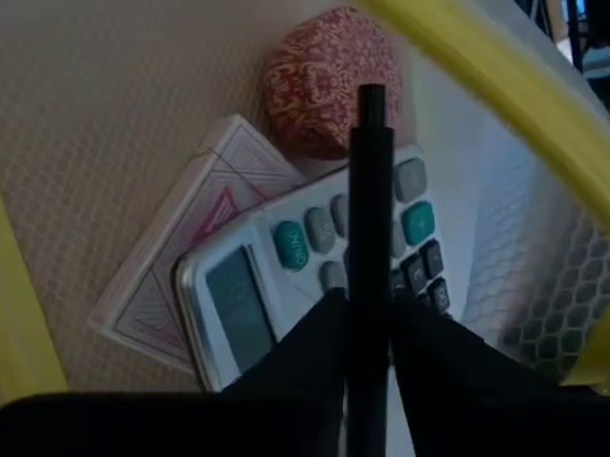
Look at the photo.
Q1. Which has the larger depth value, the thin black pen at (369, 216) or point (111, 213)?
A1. point (111, 213)

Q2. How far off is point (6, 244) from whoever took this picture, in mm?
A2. 125 mm

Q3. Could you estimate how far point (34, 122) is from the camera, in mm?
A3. 130 mm

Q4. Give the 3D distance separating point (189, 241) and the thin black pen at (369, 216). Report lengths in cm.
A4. 8 cm

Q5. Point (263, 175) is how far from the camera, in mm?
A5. 172 mm

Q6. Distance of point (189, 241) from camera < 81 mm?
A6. no

